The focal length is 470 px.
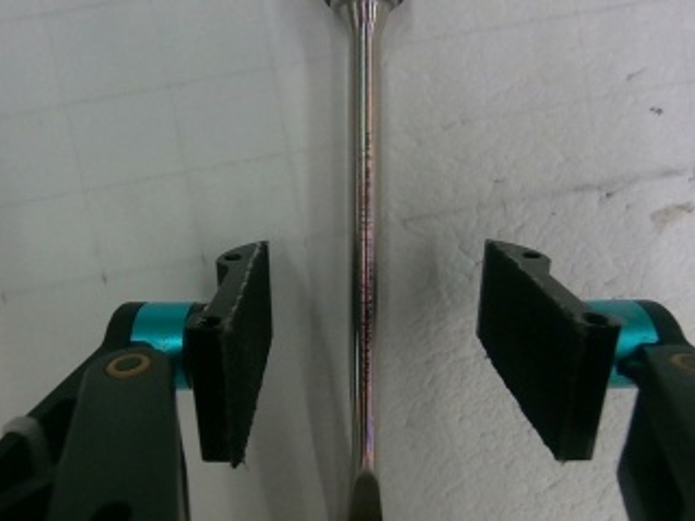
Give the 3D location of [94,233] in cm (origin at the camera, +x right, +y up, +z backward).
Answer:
(-5.9, 0.6, -10.7)

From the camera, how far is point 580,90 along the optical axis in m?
0.112

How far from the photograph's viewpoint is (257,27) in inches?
4.13

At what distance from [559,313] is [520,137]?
2.22 inches

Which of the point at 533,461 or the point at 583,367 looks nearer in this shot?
the point at 583,367

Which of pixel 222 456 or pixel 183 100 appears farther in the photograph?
pixel 183 100

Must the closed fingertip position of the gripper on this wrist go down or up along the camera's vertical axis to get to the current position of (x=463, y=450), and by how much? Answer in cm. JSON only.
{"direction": "down", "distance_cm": 4.0}

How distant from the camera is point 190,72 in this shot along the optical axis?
0.344 feet

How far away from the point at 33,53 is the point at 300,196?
68mm

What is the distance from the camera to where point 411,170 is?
111 millimetres

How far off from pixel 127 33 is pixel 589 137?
0.358 ft

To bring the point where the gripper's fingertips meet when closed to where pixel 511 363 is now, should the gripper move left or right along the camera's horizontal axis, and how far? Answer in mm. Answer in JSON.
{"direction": "right", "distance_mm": 25}

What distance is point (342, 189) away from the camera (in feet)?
0.361

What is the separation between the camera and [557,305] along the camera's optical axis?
7.1cm

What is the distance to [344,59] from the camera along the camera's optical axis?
10.7cm

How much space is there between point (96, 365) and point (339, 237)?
0.201ft

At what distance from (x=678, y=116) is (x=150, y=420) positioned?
13.0 cm

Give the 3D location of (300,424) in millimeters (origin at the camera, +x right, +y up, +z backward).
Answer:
(-11, -40, -114)

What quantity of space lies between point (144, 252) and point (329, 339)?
48 millimetres

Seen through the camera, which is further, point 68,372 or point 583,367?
point 68,372

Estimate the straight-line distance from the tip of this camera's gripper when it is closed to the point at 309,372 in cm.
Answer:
2.4

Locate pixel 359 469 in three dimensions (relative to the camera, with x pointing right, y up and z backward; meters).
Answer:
(0.003, -0.051, -0.115)

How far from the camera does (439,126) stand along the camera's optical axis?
0.111m

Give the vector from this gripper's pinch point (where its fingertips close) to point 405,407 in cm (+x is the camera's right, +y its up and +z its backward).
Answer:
(1.0, -2.9, -0.2)

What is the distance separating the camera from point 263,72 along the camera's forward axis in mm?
106
